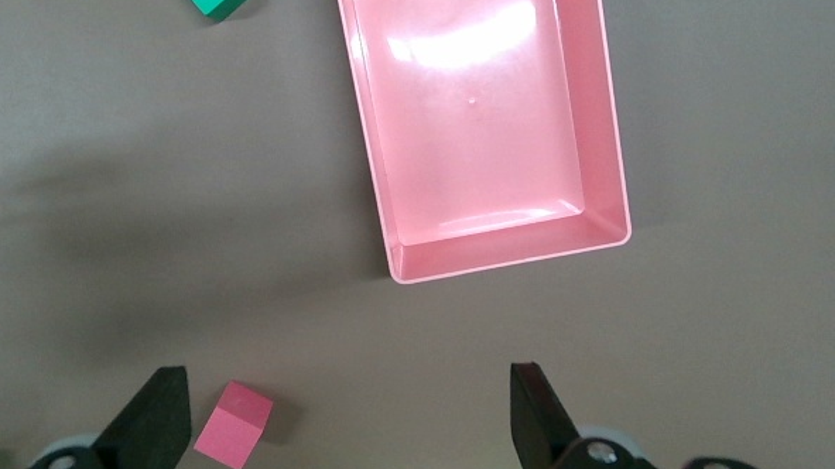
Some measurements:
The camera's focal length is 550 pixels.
<question>Can you confirm the pink tray located at x=606, y=115 lies to the right of the end effector?
(a) Yes (b) No</question>
<answer>(a)</answer>
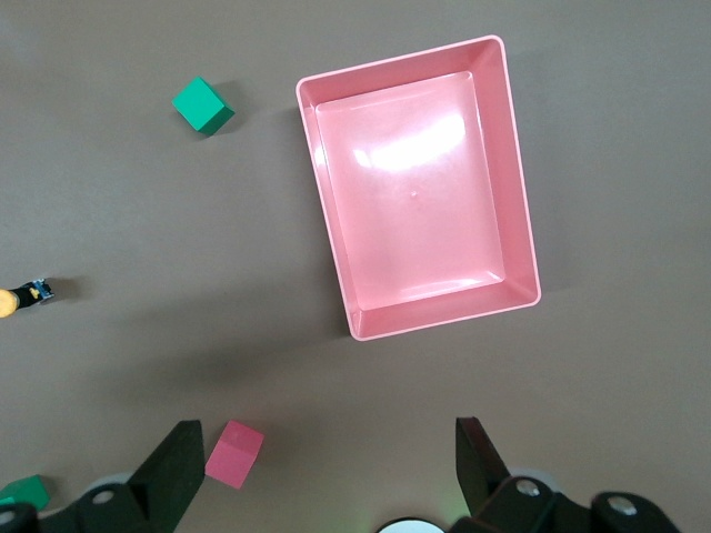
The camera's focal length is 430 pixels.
<question>Can you confirm the pink bin located at x=513, y=167 lies to the right of the end effector?
(a) Yes (b) No</question>
<answer>(a)</answer>
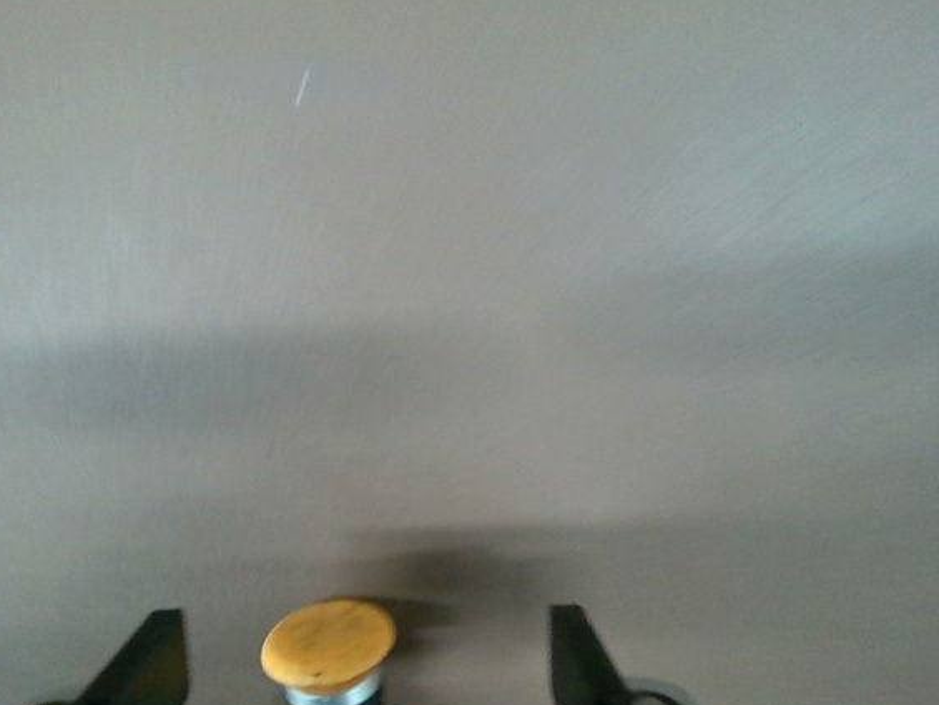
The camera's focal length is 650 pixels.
<question>Can you confirm the button located at x=328, y=647 lies to the right of the end effector?
(a) Yes (b) No</question>
<answer>(b)</answer>
